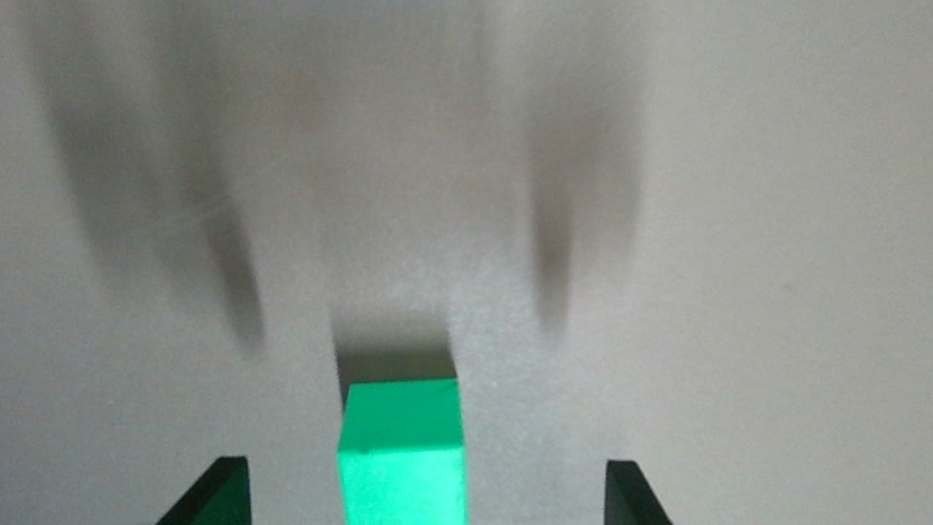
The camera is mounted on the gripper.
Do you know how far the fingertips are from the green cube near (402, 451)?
2.0 cm
